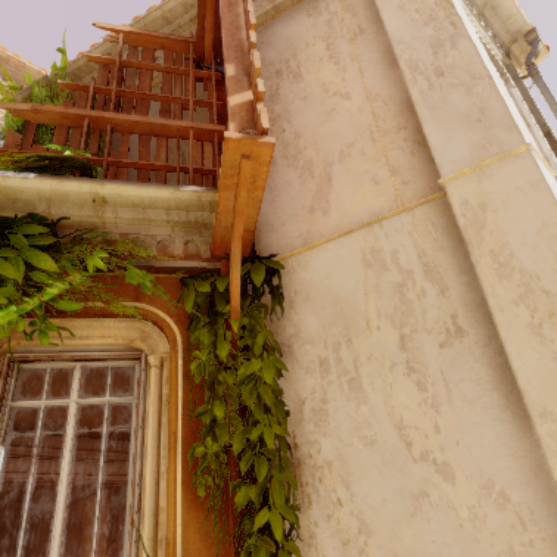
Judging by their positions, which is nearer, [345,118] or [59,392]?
[345,118]

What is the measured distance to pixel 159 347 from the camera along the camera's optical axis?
4256mm

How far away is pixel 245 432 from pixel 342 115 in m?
3.33

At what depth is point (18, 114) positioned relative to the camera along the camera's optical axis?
510 cm

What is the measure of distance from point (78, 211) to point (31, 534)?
36.0ft

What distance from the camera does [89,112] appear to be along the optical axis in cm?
516

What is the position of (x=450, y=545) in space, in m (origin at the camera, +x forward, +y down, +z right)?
(2.75, 1.64, 1.06)

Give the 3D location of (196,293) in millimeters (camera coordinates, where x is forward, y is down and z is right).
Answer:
(4407, 152, -735)

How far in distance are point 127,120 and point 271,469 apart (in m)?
3.86

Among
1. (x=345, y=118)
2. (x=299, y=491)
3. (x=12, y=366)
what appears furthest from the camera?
(x=345, y=118)

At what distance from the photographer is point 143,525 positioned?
11.7 feet

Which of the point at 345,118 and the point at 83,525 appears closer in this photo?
the point at 345,118

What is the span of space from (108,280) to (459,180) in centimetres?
316

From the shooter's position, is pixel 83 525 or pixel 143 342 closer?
pixel 143 342

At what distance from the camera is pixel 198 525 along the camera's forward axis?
3411mm

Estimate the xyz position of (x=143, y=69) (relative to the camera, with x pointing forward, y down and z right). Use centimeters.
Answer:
(602, -253, -161)

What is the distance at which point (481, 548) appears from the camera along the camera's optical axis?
2.66 m

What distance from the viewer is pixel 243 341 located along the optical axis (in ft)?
13.1

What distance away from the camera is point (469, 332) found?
3.28 meters

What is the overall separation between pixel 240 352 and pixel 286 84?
3.40m

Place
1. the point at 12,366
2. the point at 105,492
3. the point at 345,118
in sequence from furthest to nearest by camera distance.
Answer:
the point at 105,492 → the point at 345,118 → the point at 12,366

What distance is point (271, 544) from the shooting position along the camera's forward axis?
3101 millimetres

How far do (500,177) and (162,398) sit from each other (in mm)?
3245
